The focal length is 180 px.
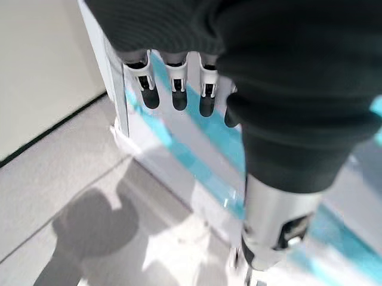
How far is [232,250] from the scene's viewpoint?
659mm

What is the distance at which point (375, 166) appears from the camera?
127mm

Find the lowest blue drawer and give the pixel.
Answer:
(197,161)

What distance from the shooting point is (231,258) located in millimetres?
652

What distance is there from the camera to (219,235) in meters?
0.66

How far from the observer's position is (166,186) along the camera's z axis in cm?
64.5
